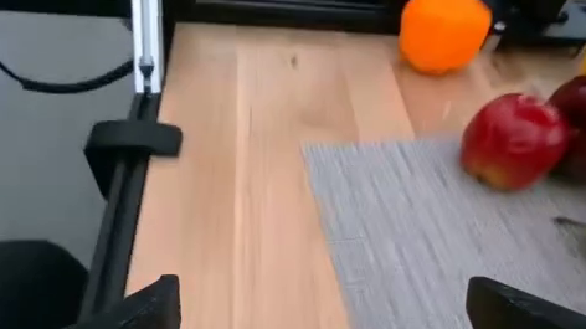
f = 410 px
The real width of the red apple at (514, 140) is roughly 60mm.
